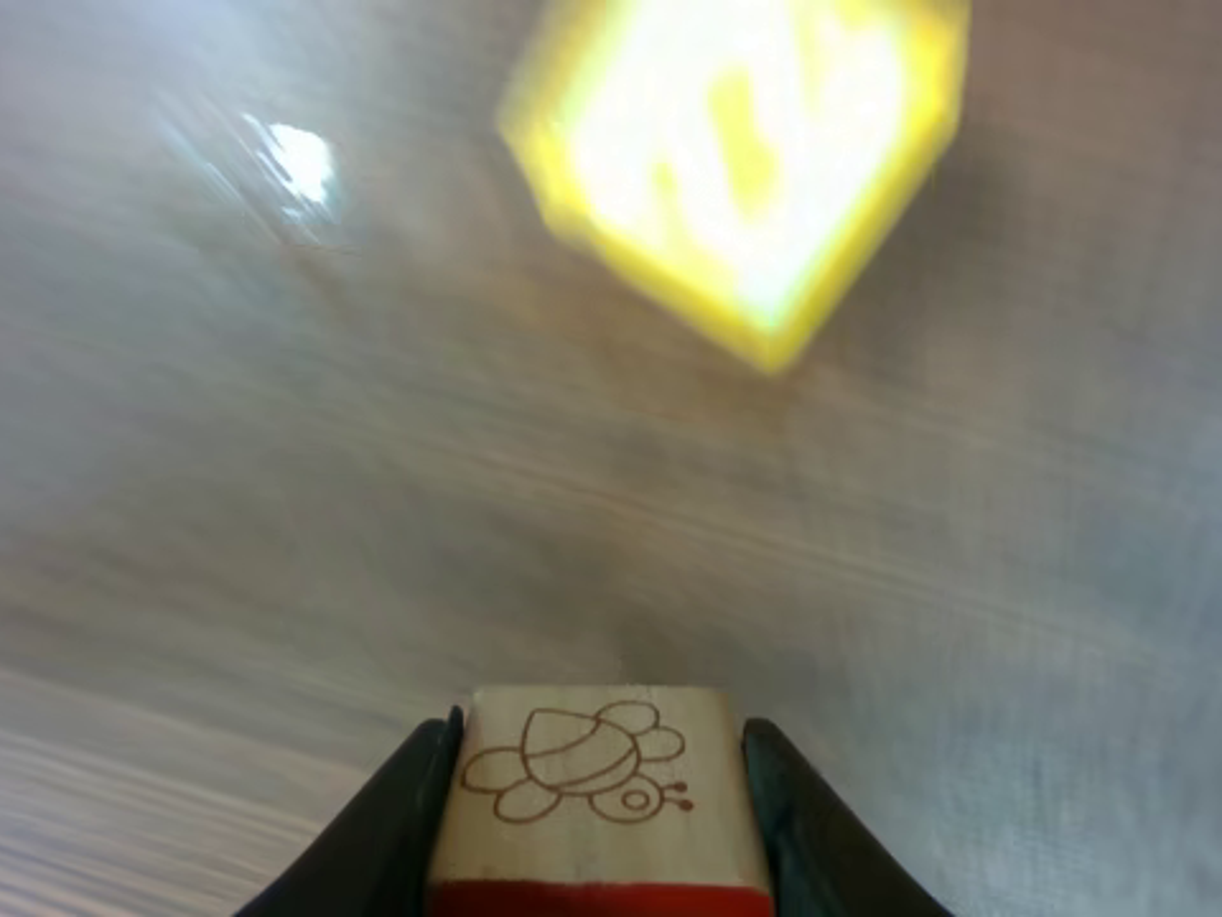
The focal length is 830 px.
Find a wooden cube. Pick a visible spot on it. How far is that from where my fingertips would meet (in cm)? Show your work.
Where the fingertips would meet: at (596, 759), depth ≈ 9.5 cm
Wooden cube: at (596, 818), depth ≈ 7.4 cm
Ahead = object depth - fingertip depth = 7.4 - 9.5 = -2.1 cm
Right of the fingertips ≈ 0.0 cm
Down from the fingertips ≈ -0.2 cm
Distance = √(ahead² + right² + down²) = √((-2.1)² + 0.0² + (-0.2)²) = 2.1 cm
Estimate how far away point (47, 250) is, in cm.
12.5
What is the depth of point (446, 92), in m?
0.112
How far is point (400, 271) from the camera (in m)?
0.120
